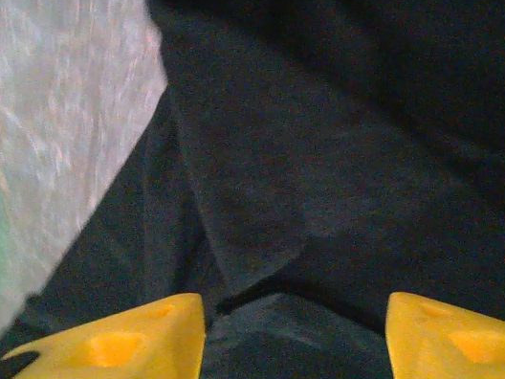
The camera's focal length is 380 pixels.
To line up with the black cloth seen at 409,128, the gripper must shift right.
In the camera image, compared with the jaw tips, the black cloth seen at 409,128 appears higher.
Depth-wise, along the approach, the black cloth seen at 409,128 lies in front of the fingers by 50 millimeters.
